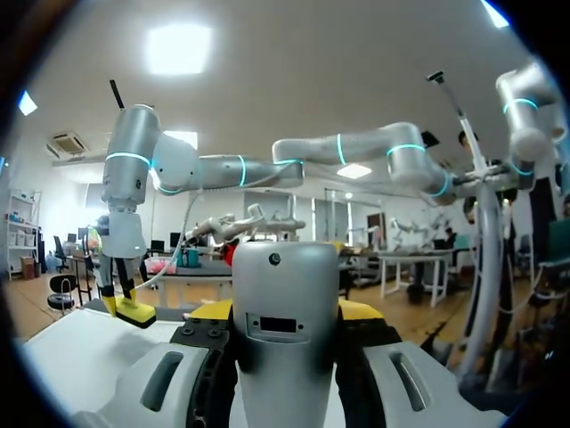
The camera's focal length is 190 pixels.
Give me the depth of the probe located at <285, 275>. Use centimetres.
Close to 7.1 centimetres.
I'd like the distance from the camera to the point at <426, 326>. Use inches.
That's 56.0 inches.
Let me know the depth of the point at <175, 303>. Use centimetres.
Depth: 209.1 centimetres.
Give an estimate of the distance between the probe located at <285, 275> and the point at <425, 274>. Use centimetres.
approx 364.1 centimetres
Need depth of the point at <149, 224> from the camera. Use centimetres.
Estimated at 355.9 centimetres.
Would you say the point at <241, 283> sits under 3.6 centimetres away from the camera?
Nope
